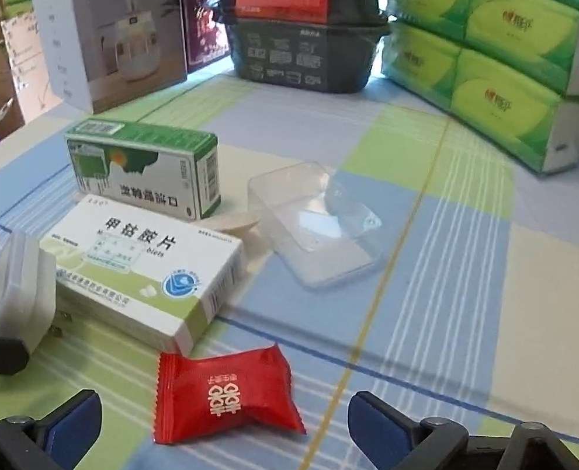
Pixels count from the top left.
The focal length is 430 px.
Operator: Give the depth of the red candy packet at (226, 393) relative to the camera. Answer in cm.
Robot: 17.5 cm
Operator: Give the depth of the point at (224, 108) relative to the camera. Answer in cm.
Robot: 45.0 cm
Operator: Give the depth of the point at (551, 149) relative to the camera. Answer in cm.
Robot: 35.7 cm
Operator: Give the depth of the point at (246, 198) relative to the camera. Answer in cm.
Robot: 32.0 cm
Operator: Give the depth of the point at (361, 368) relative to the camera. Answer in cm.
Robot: 21.1 cm
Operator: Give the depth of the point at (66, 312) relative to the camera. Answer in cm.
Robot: 22.8 cm
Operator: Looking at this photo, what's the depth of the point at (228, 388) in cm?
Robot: 17.7 cm
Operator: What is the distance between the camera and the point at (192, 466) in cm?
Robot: 16.5 cm
